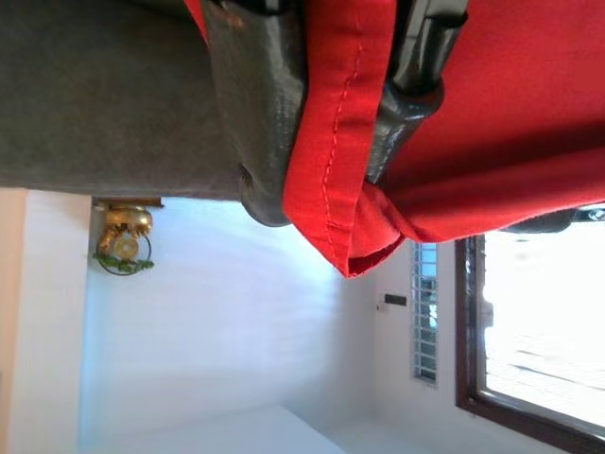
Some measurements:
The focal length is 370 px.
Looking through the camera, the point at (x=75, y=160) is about 16 inches away.
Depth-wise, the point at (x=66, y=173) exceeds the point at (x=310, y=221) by 14 inches.
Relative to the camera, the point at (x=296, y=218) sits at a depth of 3 inches.
